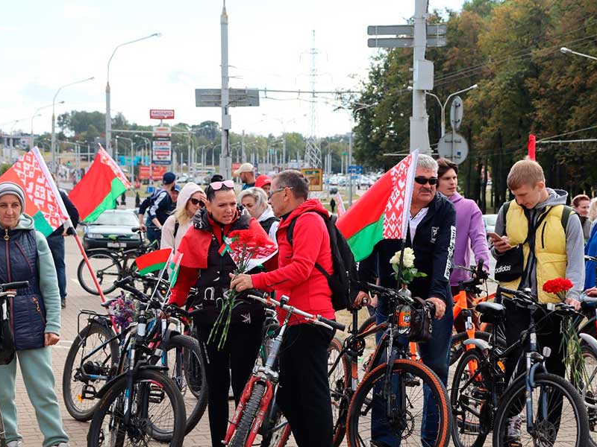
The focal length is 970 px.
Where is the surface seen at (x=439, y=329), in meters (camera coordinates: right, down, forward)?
(0.90, 0.67, 6.11)

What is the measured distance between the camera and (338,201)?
887 cm

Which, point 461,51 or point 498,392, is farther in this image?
point 461,51

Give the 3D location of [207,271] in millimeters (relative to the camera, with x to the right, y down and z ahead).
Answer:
(-551, 290, 5832)

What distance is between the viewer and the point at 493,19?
190 ft

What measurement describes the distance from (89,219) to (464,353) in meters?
6.48

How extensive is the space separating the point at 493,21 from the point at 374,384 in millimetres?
54578

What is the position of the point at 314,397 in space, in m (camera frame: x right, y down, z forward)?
(0.09, 0.97, 5.39)

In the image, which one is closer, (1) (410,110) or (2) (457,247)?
(2) (457,247)

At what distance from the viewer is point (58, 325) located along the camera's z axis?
606cm

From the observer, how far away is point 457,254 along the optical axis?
7840 mm

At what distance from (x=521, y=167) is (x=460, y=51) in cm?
5678

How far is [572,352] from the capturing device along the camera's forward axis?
5.70 meters

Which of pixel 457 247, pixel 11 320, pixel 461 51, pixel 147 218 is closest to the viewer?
pixel 11 320

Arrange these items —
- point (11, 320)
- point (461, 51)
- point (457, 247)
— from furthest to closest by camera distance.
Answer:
1. point (461, 51)
2. point (457, 247)
3. point (11, 320)

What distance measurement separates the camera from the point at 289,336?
544 cm

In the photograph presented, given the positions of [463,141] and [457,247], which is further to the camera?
[463,141]

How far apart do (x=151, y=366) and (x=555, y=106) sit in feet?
144

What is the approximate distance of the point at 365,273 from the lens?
6.57 metres

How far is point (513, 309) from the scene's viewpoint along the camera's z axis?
237 inches

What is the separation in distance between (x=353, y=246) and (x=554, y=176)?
50238 millimetres

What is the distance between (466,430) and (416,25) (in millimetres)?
9513

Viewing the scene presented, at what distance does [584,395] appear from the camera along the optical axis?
20.0 ft
